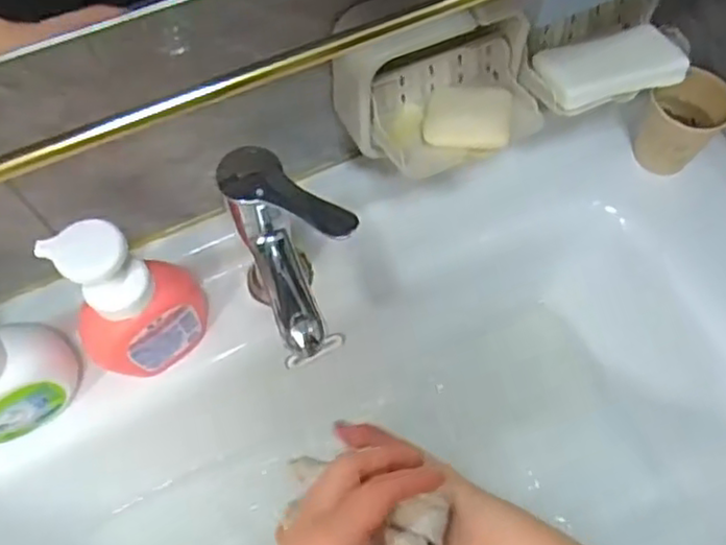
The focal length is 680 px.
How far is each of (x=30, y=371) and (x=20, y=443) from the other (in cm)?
8.4

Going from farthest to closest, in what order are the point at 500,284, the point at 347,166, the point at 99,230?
the point at 500,284 > the point at 347,166 > the point at 99,230

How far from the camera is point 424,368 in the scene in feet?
2.186

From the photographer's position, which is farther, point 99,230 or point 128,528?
point 128,528

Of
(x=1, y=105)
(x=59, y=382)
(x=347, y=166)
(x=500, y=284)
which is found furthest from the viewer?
(x=500, y=284)

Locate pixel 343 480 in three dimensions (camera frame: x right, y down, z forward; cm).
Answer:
(-1.0, 11.3, 37.0)

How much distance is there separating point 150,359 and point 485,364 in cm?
32.0

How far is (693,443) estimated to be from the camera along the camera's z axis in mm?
594

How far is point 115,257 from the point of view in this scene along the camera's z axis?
1.463ft

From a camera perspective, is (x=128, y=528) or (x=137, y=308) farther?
(x=128, y=528)

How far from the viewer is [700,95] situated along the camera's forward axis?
589mm

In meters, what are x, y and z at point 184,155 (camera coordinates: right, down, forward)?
(-0.131, -0.086, 0.511)

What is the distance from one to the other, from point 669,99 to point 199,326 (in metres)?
0.462

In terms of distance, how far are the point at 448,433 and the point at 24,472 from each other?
36.7 cm

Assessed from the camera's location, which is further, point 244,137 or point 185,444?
point 185,444

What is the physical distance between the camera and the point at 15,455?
0.548 meters

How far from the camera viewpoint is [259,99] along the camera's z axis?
1.665 feet

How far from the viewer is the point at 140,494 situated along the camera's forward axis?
2.004 feet

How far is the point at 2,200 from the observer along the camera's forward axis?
468mm

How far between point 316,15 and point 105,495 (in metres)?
0.430

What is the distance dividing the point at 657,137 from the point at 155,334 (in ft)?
1.500

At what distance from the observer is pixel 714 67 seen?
0.631m

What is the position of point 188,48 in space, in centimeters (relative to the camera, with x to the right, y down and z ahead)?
(-10.7, -13.8, 42.6)
